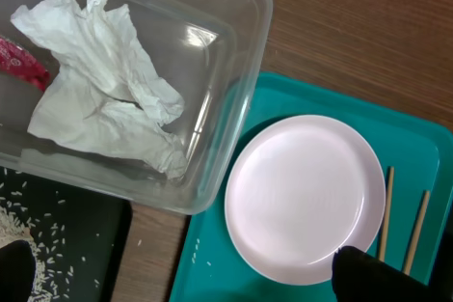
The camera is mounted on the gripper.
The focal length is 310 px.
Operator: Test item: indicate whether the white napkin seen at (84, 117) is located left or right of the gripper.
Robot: left
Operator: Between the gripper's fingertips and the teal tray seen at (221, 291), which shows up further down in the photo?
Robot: the teal tray seen at (221, 291)
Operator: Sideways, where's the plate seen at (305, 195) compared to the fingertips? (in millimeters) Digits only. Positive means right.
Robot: 137
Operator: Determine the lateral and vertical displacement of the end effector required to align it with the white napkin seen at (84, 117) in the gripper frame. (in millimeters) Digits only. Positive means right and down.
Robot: (-95, 32)
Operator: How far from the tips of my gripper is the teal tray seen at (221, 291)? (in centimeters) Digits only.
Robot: 29.3
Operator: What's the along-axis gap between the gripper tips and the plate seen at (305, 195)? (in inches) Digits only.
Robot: 8.9
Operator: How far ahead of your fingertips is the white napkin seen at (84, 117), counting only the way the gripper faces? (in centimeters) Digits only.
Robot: 20.8
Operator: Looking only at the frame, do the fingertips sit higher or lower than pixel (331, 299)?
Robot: higher
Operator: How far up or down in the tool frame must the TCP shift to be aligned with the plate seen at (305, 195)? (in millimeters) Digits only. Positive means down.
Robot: 134
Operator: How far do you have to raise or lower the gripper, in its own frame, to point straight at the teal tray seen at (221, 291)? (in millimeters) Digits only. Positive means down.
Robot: 230
